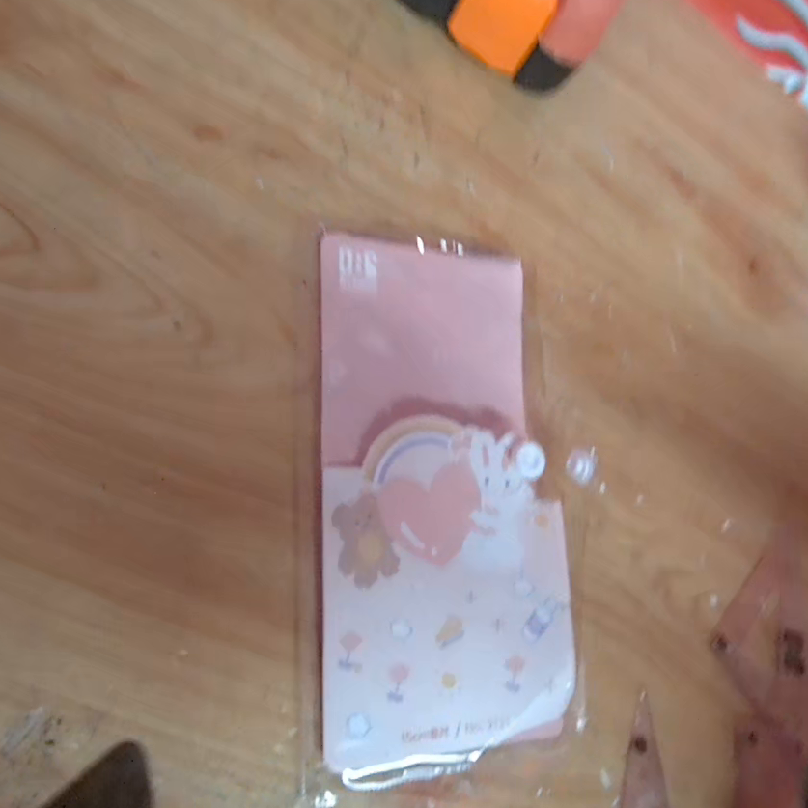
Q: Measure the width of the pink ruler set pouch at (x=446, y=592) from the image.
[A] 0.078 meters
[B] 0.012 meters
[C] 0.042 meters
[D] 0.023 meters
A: A
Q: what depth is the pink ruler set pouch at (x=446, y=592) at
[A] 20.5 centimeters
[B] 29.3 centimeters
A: A
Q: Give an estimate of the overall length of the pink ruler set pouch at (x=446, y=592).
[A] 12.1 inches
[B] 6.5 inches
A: B
